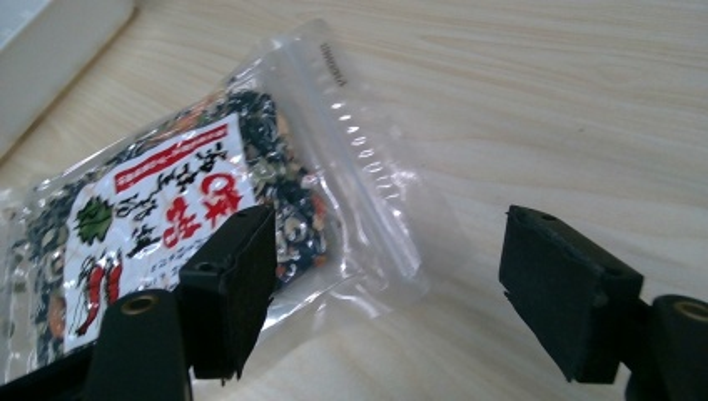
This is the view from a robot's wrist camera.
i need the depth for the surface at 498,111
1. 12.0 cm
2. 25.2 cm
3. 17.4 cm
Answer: 3.
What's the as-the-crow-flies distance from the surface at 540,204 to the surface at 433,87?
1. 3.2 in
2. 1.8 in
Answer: 1.
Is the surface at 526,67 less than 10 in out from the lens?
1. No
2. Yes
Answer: 2.
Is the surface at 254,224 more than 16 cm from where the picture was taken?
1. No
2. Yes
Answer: 1.
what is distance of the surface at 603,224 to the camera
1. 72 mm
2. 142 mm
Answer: 2.
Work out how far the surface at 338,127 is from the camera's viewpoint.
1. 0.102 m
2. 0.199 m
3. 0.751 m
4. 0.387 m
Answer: 2.
